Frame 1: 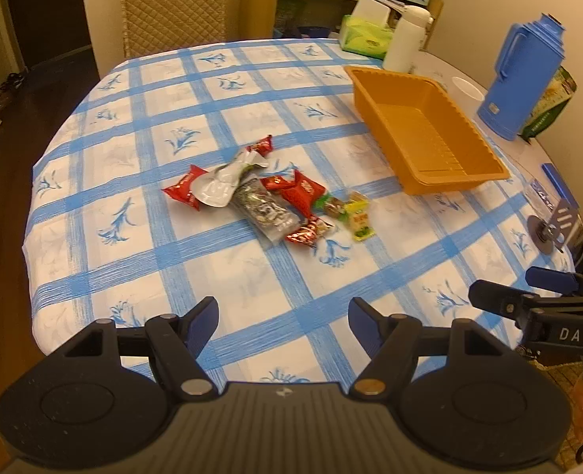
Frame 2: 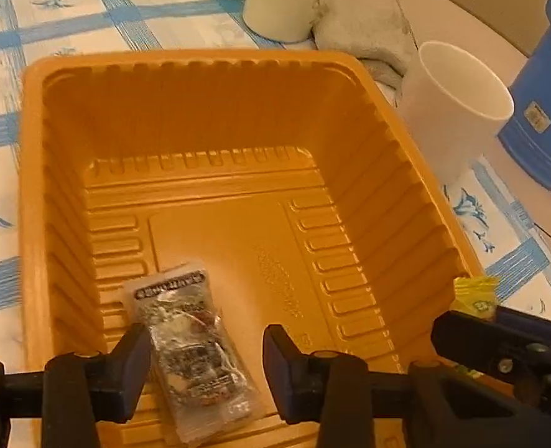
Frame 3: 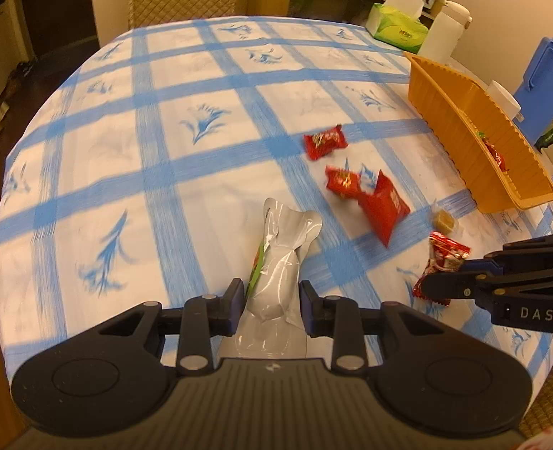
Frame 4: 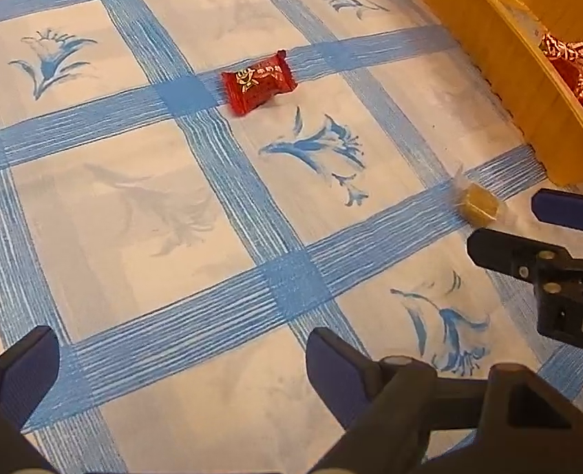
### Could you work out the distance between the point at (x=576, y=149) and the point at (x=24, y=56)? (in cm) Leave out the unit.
33.7

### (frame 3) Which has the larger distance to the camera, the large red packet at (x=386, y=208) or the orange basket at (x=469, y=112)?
orange basket

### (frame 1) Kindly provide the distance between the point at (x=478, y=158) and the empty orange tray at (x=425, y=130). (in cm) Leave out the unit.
12.1

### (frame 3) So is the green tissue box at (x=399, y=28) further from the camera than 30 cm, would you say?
Yep.

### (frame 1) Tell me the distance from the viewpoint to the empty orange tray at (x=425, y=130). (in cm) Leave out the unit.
49.5

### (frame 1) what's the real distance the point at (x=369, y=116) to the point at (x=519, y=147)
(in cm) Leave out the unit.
49.4

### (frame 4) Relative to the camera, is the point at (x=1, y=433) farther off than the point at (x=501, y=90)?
Nope.

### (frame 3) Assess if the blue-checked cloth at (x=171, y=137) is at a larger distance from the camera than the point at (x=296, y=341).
Yep.

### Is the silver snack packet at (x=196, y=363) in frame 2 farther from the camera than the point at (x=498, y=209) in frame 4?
Nope.

